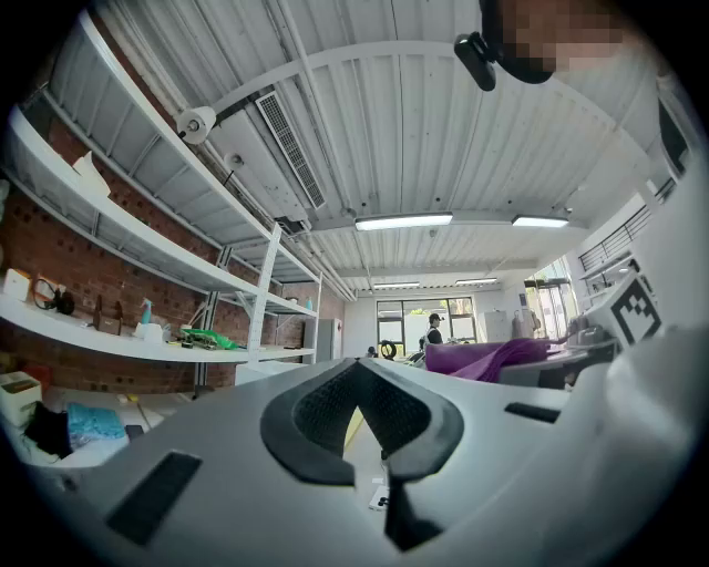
Of the spot at pixel <234, 325> and the spot at pixel <397, 278>, the camera is farther from the spot at pixel <397, 278>.
The estimated depth of the spot at pixel <373, 160> from the camera is 1.57m.
A straight line from the spot at pixel <249, 339> to the spot at pixel <357, 316> would be 4.72m long.
Of the two, the spot at pixel <357, 316> and the spot at pixel <224, 258>, the farther is the spot at pixel <357, 316>.
The camera depth at the spot at pixel <501, 296> is 4.47m.
By my estimate, the spot at pixel <249, 339> is 0.92m from the camera.
